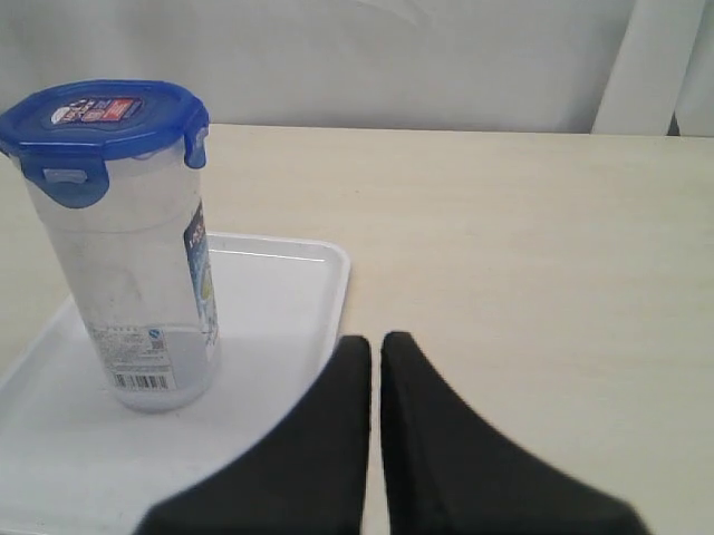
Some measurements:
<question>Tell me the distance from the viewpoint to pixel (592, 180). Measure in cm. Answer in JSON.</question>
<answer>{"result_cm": 60.7}</answer>
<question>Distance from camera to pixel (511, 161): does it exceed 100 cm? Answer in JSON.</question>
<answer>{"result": false}</answer>
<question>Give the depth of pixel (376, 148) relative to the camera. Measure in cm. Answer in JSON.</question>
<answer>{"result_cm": 66.8}</answer>
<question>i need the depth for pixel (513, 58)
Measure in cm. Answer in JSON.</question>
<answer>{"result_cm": 64.6}</answer>
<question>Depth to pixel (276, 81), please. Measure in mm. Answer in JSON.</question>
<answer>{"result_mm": 679}</answer>
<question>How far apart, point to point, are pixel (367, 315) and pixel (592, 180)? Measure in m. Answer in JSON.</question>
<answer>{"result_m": 0.340}</answer>
